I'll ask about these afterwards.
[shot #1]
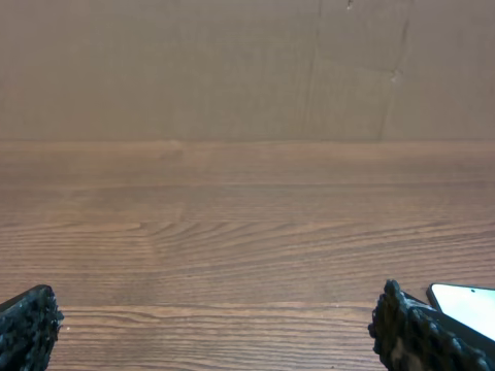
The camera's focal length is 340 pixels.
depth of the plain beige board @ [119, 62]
About 54 cm.

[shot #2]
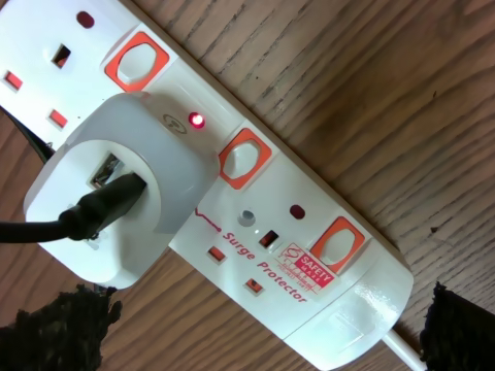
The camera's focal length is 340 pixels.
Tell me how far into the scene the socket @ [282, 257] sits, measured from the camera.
Around 14 cm.

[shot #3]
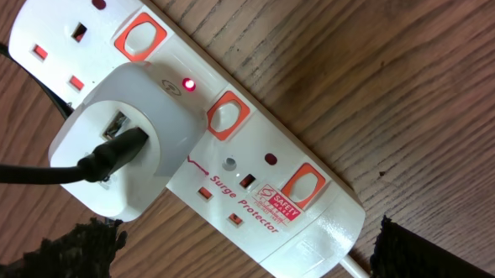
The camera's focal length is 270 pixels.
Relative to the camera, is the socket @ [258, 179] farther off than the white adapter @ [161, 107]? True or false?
true

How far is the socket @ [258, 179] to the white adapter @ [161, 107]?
Roughly 6 cm.

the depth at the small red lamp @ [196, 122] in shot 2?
It's about 13 cm away.

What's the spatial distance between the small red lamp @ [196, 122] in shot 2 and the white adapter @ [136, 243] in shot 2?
5 cm

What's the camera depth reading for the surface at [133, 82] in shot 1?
Around 56 cm.

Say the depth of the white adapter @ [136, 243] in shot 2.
Maybe 11 cm.

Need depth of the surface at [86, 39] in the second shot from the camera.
13 cm, roughly.

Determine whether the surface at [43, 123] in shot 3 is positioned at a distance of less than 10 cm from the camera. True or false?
false

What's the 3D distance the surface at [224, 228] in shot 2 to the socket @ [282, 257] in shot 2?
About 3 cm, straight-line.

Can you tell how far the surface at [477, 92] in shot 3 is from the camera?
It's 14 cm away.

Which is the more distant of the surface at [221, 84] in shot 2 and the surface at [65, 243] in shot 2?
My answer is the surface at [221, 84] in shot 2.

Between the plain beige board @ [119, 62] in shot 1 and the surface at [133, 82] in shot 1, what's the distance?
Approximately 4 cm.

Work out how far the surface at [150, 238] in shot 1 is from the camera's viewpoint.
Depth: 37 cm.

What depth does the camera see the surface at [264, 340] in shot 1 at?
Approximately 27 cm.

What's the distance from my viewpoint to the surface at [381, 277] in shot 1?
Looks like 34 cm.

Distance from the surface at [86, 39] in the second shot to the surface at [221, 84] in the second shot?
The distance is about 5 cm.

